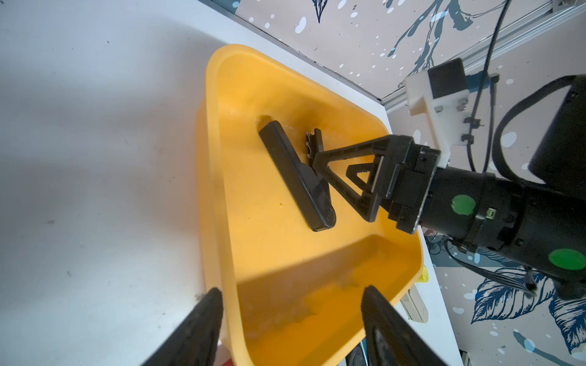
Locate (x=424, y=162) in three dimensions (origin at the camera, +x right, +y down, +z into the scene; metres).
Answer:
(0.103, -0.012, 0.159)

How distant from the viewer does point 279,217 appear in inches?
9.44

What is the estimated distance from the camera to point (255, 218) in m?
0.217

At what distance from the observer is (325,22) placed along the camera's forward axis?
1.236 feet

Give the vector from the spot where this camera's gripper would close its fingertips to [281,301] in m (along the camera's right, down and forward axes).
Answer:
(-0.010, 0.068, 0.117)

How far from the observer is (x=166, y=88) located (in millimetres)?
193

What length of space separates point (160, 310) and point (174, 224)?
58 millimetres

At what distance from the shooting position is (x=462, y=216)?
0.162 metres

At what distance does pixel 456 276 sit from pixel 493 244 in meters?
0.581

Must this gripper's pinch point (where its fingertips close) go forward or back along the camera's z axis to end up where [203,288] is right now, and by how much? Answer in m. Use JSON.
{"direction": "forward", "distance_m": 0.074}

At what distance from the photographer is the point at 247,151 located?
0.231 metres

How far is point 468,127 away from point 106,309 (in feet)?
1.024

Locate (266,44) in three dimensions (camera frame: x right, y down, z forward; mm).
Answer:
(-39, -195, 319)

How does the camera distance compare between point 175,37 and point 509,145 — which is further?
point 509,145

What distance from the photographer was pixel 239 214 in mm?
206

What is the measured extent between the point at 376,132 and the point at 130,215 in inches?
14.68

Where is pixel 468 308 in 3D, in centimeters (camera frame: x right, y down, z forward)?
(49.2, 33.7, 57.0)

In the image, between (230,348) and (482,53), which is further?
(482,53)

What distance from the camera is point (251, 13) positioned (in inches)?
12.78

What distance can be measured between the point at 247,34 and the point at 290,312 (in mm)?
337

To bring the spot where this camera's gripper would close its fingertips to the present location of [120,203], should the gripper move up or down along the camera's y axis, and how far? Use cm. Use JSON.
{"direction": "up", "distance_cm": 3.4}

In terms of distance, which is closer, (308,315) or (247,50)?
(247,50)

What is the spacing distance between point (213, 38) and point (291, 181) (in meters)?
0.188

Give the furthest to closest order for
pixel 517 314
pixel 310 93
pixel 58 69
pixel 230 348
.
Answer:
1. pixel 517 314
2. pixel 310 93
3. pixel 58 69
4. pixel 230 348

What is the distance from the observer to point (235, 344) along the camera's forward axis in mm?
108

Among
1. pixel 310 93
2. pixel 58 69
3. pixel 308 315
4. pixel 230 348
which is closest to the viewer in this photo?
pixel 230 348

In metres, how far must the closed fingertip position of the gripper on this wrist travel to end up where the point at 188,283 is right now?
0.110
